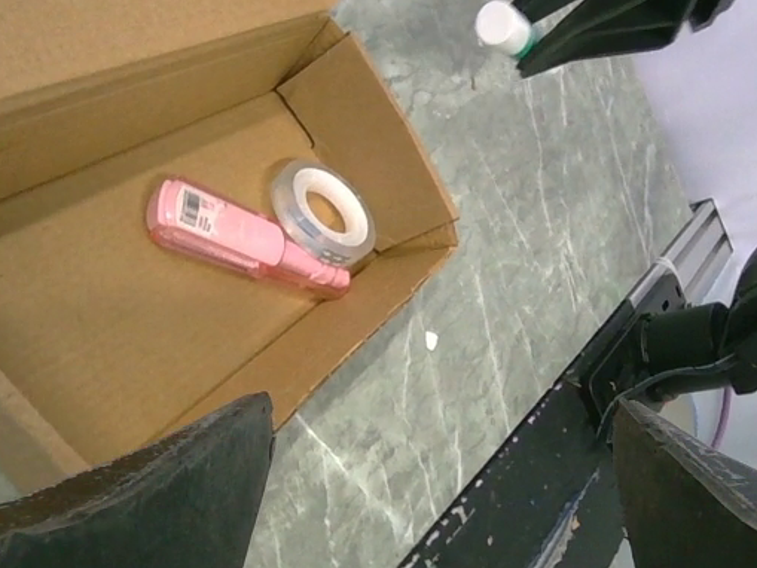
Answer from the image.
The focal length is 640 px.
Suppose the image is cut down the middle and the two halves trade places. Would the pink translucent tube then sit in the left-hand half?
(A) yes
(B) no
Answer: B
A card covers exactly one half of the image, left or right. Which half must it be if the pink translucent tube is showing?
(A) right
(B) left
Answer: A
